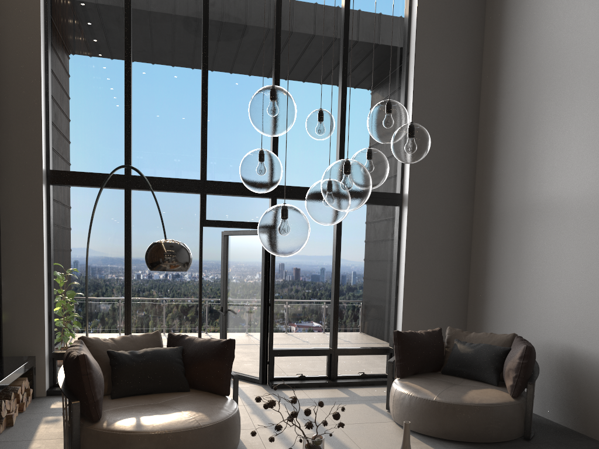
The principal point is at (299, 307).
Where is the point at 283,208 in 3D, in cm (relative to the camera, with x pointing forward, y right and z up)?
(225, -7, 44)

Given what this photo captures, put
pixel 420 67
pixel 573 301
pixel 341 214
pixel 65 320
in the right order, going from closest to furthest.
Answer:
pixel 341 214 → pixel 573 301 → pixel 65 320 → pixel 420 67

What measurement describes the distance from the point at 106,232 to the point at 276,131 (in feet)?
13.3

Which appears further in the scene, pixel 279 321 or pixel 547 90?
pixel 279 321

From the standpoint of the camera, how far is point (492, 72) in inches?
253

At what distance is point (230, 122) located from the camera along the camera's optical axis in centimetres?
619

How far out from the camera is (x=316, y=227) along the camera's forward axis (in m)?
6.58

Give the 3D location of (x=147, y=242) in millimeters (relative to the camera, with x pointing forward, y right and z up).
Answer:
(6088, -1805, 779)

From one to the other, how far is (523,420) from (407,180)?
131 inches

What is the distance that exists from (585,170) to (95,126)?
522 centimetres

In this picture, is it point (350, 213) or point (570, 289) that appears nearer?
point (570, 289)

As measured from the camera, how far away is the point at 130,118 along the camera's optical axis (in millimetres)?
5819

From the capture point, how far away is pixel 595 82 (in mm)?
4860

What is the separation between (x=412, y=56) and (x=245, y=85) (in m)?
2.15

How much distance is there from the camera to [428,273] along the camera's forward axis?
6.72 m

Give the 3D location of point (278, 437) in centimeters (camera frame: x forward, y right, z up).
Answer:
(462, -19, -117)

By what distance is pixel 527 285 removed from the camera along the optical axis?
576 centimetres

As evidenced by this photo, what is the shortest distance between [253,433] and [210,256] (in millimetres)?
21160

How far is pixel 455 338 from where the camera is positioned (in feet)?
18.9

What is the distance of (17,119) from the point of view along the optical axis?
5399 millimetres

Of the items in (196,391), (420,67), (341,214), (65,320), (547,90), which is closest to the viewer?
(341,214)

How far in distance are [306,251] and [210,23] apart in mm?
2913

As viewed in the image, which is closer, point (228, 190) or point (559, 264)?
point (559, 264)
